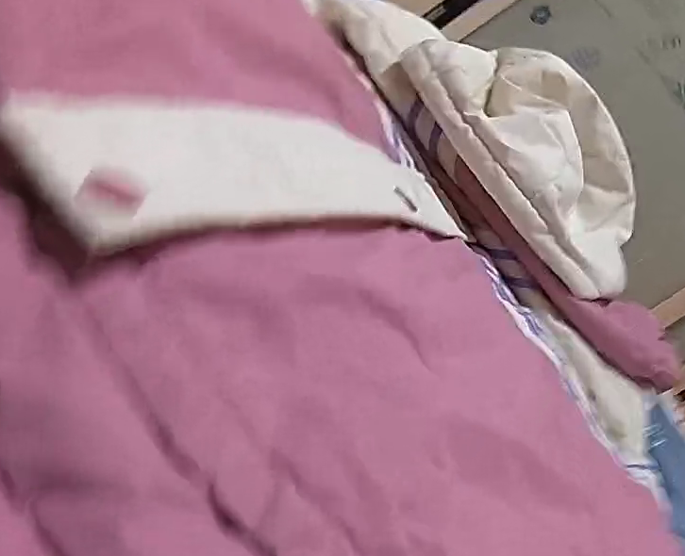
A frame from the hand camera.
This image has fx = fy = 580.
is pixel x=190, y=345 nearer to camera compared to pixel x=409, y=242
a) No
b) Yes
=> b) Yes
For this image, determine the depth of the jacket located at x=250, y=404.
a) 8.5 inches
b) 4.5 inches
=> b) 4.5 inches
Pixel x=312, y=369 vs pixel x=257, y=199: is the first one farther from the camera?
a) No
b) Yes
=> a) No
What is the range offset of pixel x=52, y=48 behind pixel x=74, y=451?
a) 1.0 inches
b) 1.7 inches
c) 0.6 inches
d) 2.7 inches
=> b) 1.7 inches
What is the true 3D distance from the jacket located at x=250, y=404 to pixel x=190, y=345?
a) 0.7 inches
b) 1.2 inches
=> a) 0.7 inches
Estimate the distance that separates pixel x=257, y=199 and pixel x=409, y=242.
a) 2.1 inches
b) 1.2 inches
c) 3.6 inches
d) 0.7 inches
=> c) 3.6 inches
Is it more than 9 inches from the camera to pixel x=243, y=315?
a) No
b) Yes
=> a) No
